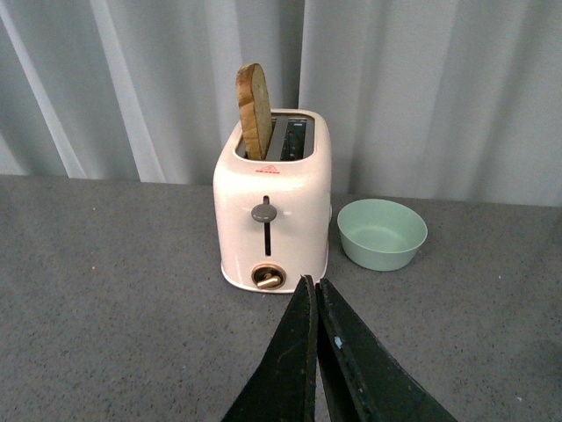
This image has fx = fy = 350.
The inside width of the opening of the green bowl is 12.4 cm.
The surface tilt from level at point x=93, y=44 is 87°.
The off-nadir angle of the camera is 57°.
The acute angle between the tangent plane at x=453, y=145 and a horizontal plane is 88°.
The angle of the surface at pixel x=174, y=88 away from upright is 3°.
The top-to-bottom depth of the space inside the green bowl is 4.6 cm.
